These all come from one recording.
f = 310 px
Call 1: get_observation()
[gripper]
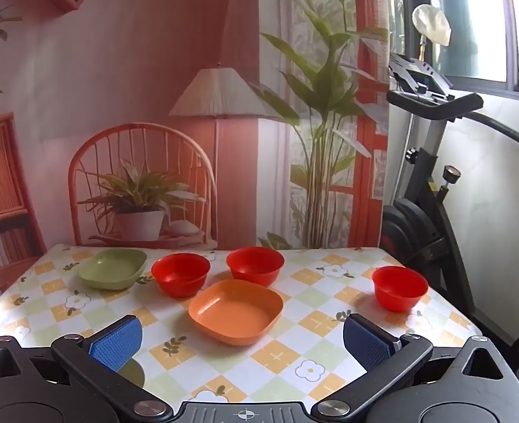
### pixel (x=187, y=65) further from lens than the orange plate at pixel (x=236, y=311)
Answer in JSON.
{"estimate": true}

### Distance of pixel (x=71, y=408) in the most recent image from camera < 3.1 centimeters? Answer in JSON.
{"estimate": false}

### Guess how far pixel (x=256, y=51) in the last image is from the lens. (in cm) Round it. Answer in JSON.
{"estimate_cm": 74}

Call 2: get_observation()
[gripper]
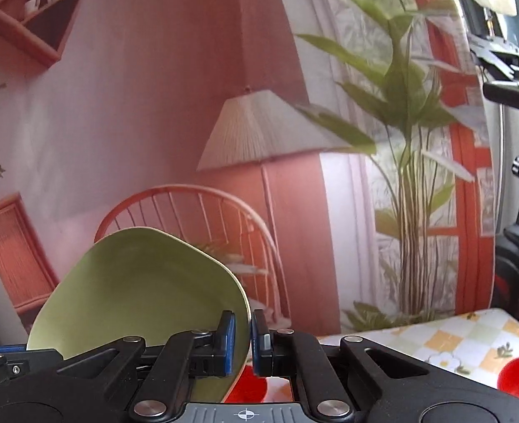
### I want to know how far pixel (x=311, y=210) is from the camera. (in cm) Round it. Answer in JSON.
{"estimate_cm": 61}

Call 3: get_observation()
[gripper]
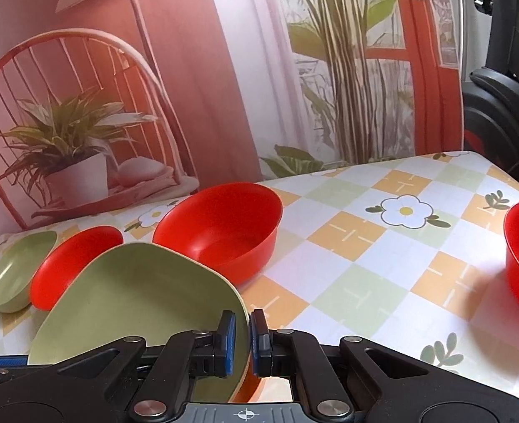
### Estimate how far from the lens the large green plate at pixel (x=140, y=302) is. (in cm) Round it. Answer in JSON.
{"estimate_cm": 19}

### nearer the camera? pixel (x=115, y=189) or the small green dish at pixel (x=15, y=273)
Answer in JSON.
{"estimate": "small green dish at pixel (x=15, y=273)"}

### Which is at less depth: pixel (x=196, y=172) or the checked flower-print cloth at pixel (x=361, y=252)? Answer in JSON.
{"estimate": "checked flower-print cloth at pixel (x=361, y=252)"}

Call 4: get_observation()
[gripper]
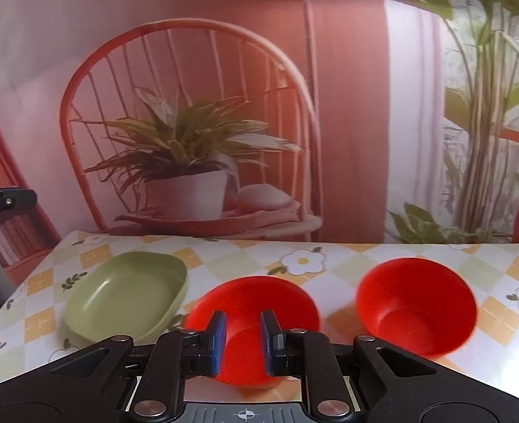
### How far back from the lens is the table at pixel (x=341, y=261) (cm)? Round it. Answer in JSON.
{"estimate_cm": 39}

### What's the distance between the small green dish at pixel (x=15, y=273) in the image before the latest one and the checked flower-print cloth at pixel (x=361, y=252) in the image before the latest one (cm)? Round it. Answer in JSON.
{"estimate_cm": 49}

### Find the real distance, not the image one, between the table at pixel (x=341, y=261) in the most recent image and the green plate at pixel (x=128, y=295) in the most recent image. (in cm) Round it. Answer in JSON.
{"estimate_cm": 28}

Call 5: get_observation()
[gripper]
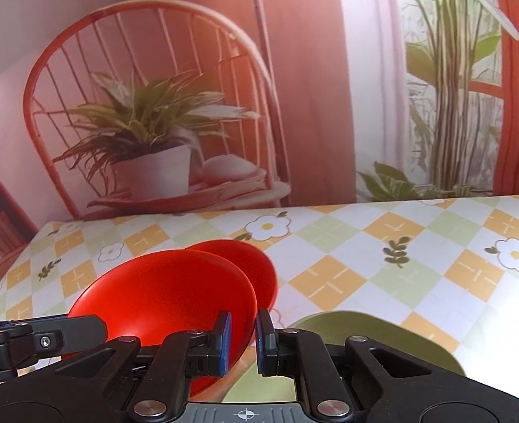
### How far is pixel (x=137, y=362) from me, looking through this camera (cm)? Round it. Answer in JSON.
{"estimate_cm": 8}

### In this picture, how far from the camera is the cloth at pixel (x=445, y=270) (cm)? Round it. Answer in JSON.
{"estimate_cm": 28}

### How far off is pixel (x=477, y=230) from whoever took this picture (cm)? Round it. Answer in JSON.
{"estimate_cm": 32}

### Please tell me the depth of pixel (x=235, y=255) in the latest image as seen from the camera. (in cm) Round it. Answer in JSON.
{"estimate_cm": 28}

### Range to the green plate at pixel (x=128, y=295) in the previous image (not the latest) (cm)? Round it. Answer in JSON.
{"estimate_cm": 37}

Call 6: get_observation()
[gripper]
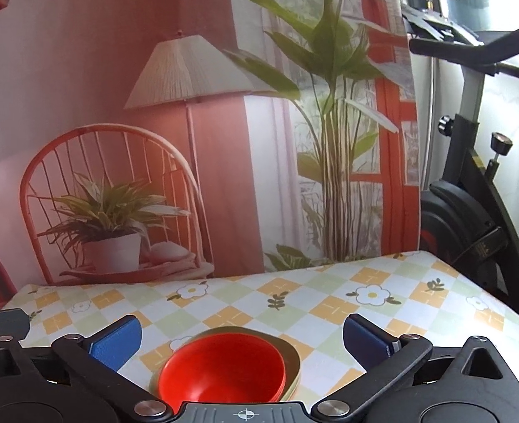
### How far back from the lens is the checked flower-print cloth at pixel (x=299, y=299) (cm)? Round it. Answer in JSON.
{"estimate_cm": 49}

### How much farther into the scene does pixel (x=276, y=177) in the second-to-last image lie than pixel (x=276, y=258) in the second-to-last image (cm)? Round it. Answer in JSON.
{"estimate_cm": 19}

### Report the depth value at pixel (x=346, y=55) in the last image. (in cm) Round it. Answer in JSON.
{"estimate_cm": 59}

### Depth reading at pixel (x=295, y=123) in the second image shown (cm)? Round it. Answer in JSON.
{"estimate_cm": 56}

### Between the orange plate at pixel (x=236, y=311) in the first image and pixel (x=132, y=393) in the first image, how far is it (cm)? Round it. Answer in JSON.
{"estimate_cm": 52}

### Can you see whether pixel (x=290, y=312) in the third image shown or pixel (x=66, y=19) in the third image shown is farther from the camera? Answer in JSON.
{"estimate": "pixel (x=66, y=19) in the third image shown"}

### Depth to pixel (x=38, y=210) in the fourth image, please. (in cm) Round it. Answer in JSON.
{"estimate_cm": 55}

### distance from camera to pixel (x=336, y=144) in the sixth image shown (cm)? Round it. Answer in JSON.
{"estimate_cm": 65}

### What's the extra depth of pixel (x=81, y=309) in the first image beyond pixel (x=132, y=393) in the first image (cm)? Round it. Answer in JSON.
{"estimate_cm": 47}

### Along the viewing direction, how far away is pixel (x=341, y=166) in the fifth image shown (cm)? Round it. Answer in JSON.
{"estimate_cm": 51}

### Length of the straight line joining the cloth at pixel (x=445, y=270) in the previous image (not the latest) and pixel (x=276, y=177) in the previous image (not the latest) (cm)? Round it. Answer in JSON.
{"estimate_cm": 32}

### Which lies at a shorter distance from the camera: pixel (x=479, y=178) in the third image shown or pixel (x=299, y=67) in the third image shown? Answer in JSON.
{"estimate": "pixel (x=479, y=178) in the third image shown"}

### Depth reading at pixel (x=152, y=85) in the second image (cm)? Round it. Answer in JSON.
{"estimate_cm": 54}

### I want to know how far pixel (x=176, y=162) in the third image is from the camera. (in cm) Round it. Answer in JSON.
{"estimate_cm": 54}

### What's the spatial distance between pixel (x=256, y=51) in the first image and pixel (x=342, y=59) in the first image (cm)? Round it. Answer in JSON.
{"estimate_cm": 25}

